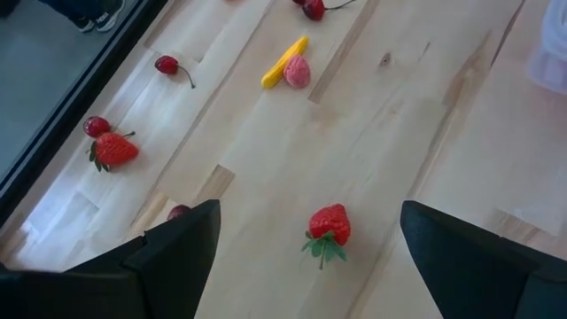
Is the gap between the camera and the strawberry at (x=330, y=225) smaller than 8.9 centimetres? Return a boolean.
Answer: false
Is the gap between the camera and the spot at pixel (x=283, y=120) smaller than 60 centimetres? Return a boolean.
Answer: true
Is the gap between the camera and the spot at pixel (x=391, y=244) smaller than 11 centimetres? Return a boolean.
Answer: false
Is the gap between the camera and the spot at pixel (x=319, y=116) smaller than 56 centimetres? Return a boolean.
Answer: true
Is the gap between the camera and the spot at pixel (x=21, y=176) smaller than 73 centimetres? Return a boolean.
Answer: true
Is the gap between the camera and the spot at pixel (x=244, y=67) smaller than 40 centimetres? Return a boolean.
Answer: true
